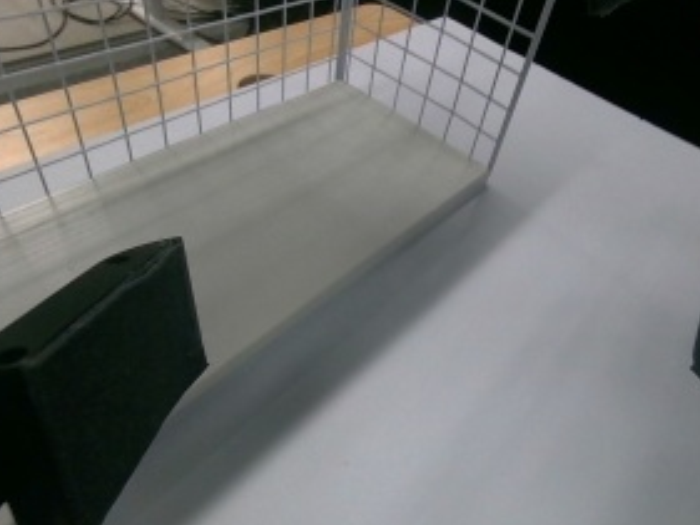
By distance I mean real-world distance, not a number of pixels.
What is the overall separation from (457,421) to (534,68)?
443mm

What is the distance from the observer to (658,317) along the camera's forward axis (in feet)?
1.083

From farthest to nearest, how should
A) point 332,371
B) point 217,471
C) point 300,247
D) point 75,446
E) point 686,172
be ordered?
point 686,172
point 300,247
point 332,371
point 217,471
point 75,446

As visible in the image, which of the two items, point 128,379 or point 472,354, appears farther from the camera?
point 472,354

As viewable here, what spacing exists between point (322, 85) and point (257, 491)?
13.70 inches

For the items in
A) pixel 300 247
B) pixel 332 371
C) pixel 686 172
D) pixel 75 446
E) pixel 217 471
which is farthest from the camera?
pixel 686 172

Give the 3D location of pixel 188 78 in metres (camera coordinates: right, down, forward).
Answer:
(-0.136, -0.157, 0.482)

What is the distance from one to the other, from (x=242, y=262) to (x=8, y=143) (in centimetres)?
21.8

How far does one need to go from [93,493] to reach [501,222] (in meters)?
0.344

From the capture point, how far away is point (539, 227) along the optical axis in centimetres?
37.8

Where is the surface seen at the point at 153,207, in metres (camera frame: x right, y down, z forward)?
(-0.112, -0.031, 0.326)

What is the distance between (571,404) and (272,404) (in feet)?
0.515

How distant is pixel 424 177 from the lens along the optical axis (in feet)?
1.238

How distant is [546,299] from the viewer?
33.0cm

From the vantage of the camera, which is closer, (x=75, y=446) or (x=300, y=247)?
(x=75, y=446)

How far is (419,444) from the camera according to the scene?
0.255 metres

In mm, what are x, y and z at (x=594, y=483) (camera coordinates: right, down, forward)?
(119, 108, 248)

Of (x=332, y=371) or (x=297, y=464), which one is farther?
(x=332, y=371)

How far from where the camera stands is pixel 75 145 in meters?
0.381

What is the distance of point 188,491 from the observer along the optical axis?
23.1 centimetres

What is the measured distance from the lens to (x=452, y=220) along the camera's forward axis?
0.372 m

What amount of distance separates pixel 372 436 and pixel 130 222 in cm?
17.9

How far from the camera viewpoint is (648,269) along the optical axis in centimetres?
36.1
